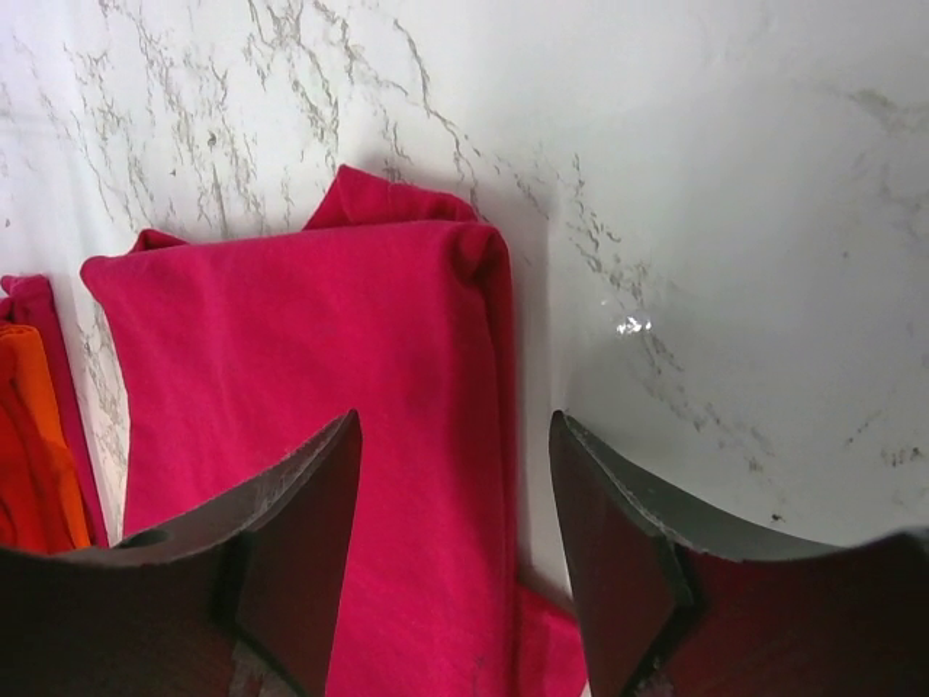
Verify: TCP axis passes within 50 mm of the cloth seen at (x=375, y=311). Yep.
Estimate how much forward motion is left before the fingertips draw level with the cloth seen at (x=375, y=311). 30 mm.
